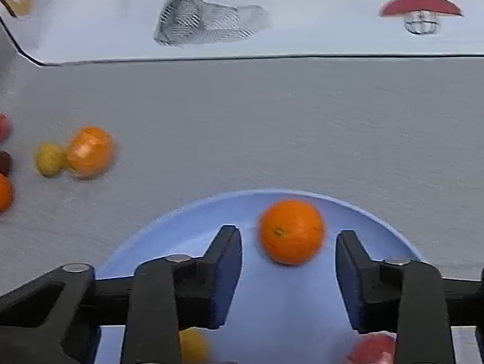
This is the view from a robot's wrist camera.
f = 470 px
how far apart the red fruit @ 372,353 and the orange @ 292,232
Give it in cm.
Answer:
about 8.2cm
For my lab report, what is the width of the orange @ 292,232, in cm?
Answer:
about 3.9cm
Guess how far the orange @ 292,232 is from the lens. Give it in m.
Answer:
about 0.256m
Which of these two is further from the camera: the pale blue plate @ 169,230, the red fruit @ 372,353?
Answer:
the pale blue plate
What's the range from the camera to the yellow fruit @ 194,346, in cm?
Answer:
about 22.9cm
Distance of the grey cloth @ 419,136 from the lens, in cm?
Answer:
about 33.5cm
